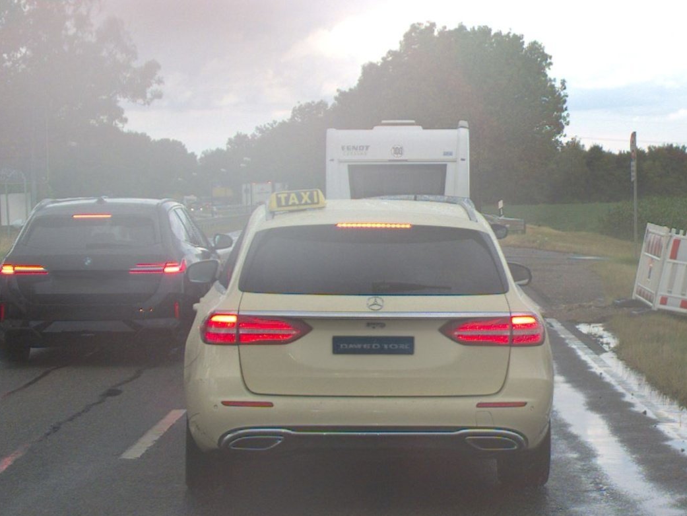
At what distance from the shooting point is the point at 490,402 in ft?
34.3

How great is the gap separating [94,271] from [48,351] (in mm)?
1087

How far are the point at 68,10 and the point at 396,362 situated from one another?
225ft

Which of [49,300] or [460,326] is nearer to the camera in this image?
[460,326]

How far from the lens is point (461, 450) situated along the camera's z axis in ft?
34.0

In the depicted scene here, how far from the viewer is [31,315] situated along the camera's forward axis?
760 inches

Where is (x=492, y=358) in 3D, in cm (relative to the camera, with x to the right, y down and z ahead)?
(69, 46, 1046)

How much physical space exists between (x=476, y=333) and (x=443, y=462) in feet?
2.00

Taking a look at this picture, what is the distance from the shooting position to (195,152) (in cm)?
1942

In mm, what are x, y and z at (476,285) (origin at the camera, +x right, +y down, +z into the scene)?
(613, 128, 10455)

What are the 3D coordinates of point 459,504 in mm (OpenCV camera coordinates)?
(549, 1156, 10711)

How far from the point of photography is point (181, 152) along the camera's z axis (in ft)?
63.7

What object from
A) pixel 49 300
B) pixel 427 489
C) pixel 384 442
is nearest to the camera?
pixel 384 442

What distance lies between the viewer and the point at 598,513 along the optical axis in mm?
10783

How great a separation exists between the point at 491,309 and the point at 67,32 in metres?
69.3

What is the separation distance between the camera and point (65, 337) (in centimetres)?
1932

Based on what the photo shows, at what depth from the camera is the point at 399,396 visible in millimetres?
10423

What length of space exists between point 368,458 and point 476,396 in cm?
57

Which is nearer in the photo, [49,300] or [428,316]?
[428,316]

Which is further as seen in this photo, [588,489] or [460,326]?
[588,489]

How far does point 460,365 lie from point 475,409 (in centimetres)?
22

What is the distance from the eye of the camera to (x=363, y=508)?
10.6 meters

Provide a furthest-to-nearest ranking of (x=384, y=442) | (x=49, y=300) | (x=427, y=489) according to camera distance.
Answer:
(x=49, y=300), (x=427, y=489), (x=384, y=442)
